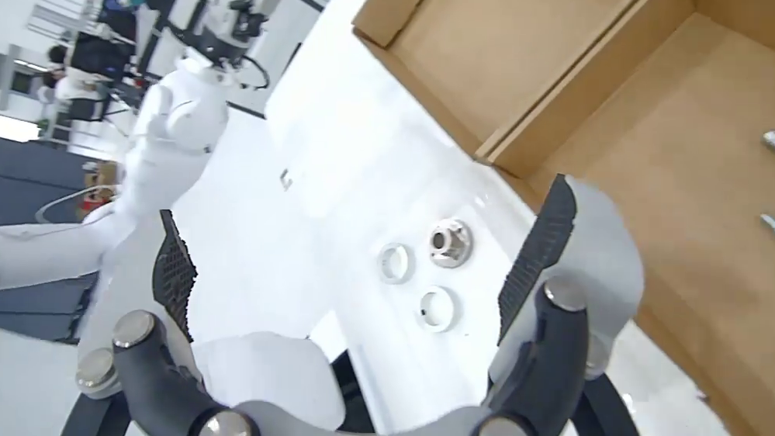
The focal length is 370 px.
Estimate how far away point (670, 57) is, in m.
0.299
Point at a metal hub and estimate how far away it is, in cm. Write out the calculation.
Position in the image: (451, 243)
Edges: (449, 219), (449, 268)
Span in pixels = 268 − 219 = 49 px
Physical span ≈ 5.5 cm
Depth = focal length × physical span ÷ span in pixels = 370 × 5.5 ÷ 49 = 41.5 cm
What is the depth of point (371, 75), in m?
0.593
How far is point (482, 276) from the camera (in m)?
0.387
